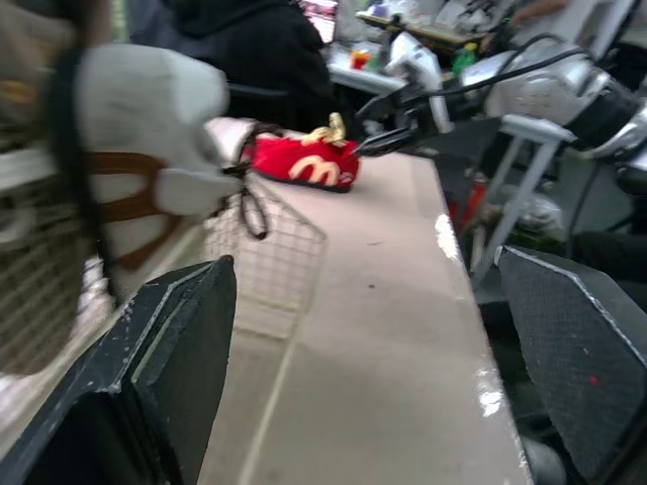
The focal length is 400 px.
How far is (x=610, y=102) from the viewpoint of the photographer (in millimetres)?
374

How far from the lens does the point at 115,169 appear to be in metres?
0.173

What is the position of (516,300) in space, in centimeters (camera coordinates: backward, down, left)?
(-9.2, 1.4, -4.3)

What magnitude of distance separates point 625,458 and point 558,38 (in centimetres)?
42.5

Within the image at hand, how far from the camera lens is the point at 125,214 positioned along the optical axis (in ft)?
0.615

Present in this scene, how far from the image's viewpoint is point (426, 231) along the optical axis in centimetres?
54.2

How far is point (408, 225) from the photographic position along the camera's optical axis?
1.798ft

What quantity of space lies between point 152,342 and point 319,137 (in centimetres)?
50.8

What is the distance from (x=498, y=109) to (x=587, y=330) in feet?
1.307

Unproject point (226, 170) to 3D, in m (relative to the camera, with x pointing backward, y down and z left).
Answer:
(-0.208, -0.036, 0.053)

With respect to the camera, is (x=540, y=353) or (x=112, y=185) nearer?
(x=540, y=353)

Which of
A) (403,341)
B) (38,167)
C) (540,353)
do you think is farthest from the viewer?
(403,341)

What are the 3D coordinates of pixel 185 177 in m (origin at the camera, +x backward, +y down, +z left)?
(-0.184, -0.029, 0.066)

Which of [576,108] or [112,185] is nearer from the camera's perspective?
[112,185]

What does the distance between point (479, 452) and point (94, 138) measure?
315 mm

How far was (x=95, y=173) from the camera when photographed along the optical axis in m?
0.171

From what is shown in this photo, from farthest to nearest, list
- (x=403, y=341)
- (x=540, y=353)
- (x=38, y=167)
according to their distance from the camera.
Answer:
(x=403, y=341) > (x=38, y=167) > (x=540, y=353)

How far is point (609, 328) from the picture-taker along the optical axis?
0.208 ft

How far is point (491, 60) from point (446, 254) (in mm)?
224

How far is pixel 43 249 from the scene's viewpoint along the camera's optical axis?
0.190 m

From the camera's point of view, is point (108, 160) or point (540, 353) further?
point (108, 160)

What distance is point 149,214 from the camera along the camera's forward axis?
0.192 meters

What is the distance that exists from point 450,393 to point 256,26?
77.6 centimetres
